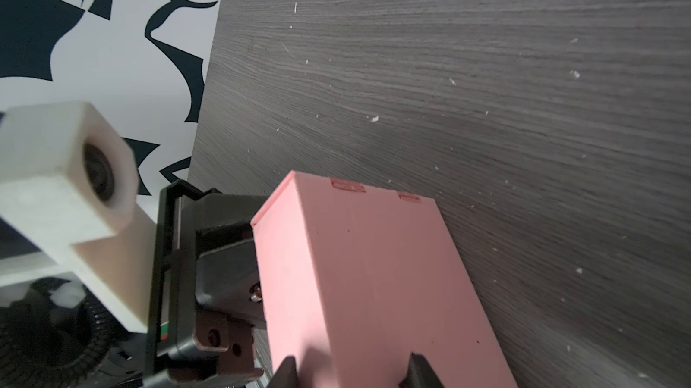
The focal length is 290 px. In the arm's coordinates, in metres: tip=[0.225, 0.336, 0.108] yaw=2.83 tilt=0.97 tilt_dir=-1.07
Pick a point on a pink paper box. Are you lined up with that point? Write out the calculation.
Pink paper box: pixel (369, 294)
Going straight down, the gripper lands at: (351, 370)
Gap right in the image ~ 0.001 m
Gap up in the image ~ 0.021 m
Image right, in the arm's axes = (cos(yaw), sin(yaw)) = (cos(2.83), sin(2.83)) = (-0.952, 0.307)
Image up, in the arm's axes = (-sin(yaw), cos(yaw)) = (-0.307, -0.952)
Move = gap right * image right + gap up * image up = 0.001 * (-0.952, 0.307) + 0.021 * (-0.307, -0.952) = (-0.007, -0.020) m
Target = tip + move = (0.225, 0.336) + (-0.007, -0.020) = (0.218, 0.316) m
Length of the move = sqrt((-0.007)**2 + (-0.020)**2) = 0.021 m
Lined up (within 0.02 m)? 0.021 >= 0.02, so no
